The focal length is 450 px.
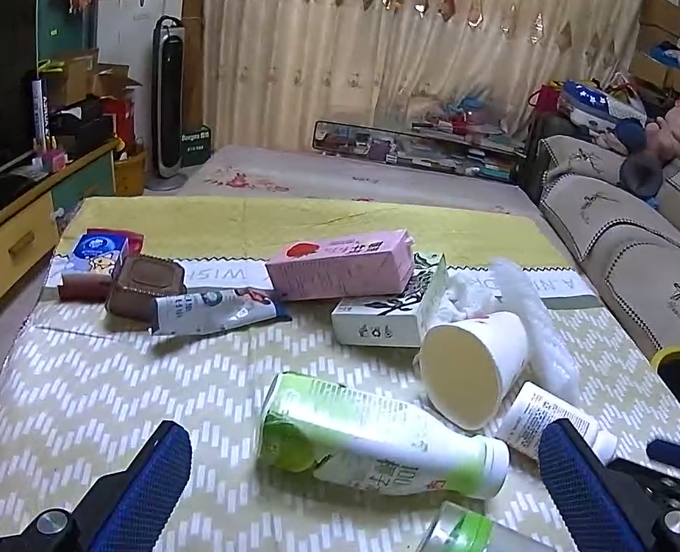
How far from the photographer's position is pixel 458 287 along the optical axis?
0.420m

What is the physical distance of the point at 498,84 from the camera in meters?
2.667

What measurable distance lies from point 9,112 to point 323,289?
189.6cm

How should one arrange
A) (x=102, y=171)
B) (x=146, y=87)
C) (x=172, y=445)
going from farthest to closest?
(x=146, y=87) > (x=102, y=171) > (x=172, y=445)

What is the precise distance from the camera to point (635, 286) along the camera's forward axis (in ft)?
4.238

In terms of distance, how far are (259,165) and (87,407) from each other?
7.144ft

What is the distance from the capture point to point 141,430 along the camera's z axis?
0.274m

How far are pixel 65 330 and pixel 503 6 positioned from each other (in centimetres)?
297.9

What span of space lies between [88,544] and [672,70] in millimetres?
2911

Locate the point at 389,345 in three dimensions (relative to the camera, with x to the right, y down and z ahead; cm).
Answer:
(3.9, 5.5, 35.9)

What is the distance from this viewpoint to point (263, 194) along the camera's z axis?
1.983m

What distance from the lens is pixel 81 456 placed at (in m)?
0.246

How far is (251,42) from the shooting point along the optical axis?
8.479 ft

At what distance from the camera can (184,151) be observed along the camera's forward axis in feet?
8.642

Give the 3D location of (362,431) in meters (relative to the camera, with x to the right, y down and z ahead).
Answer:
(0.012, 0.086, 0.240)

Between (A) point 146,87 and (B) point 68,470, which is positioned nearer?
(B) point 68,470

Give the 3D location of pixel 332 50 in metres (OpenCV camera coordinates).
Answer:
(-0.059, -1.461, 2.672)

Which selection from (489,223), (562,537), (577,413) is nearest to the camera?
(562,537)

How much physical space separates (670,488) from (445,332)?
7.23 inches

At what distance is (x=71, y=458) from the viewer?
0.244 m

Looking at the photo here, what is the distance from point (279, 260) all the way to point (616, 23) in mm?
3139

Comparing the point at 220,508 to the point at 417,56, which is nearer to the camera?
the point at 220,508

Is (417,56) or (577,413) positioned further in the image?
(417,56)
